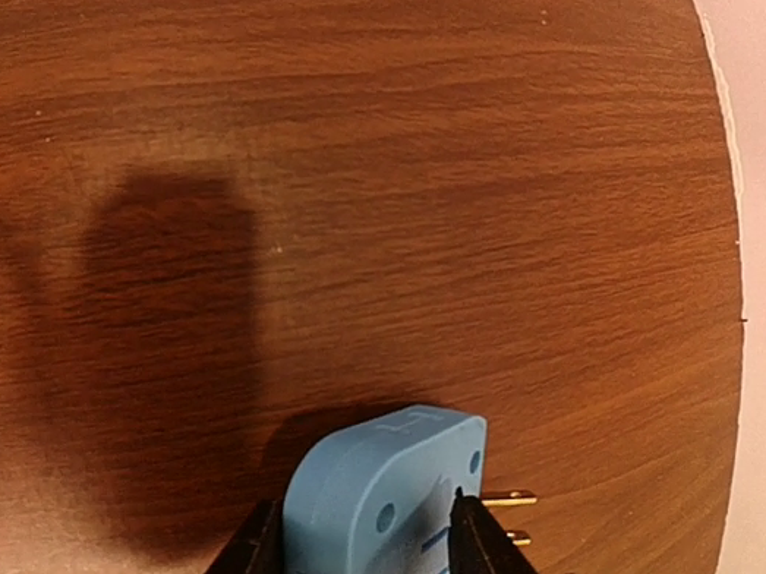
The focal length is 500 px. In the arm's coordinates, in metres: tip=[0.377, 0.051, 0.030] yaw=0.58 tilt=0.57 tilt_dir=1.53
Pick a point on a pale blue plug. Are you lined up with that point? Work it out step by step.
Pale blue plug: at (371, 494)
Going straight down, the gripper lands at: (368, 523)
Offset right in the picture ≈ -0.004 m
Offset up in the picture ≈ 0.012 m
Picture right, in the arm's axes = (cos(yaw), sin(yaw)) = (cos(0.58), sin(0.58)) = (0.836, 0.548)
Picture up, in the arm's axes = (-sin(yaw), cos(yaw)) = (-0.548, 0.836)
Move = offset right · picture right + offset up · picture up = -0.004 · (0.836, 0.548) + 0.012 · (-0.548, 0.836) = (-0.010, 0.008) m
New position = tip + move = (0.377, 0.051) + (-0.010, 0.008) = (0.367, 0.059) m
Distance to move = √((-0.010)² + 0.008²) = 0.013 m
Lined up (within 0.02 m)? 0.013 < 0.02, so yes
